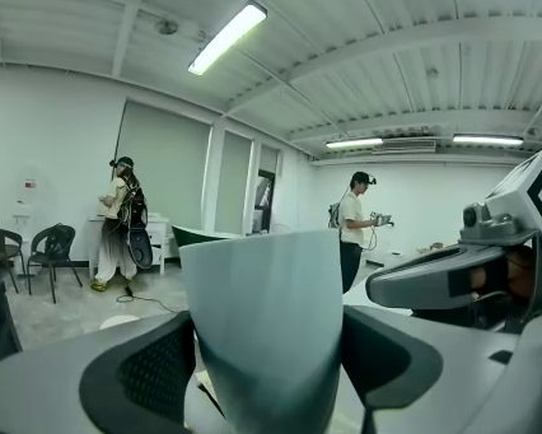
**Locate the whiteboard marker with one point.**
Not in the image.

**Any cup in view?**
Yes.

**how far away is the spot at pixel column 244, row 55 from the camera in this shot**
Approx. 1.63 m.

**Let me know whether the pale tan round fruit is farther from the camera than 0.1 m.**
Not found.

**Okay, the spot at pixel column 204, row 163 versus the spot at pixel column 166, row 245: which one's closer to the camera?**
The spot at pixel column 166, row 245.

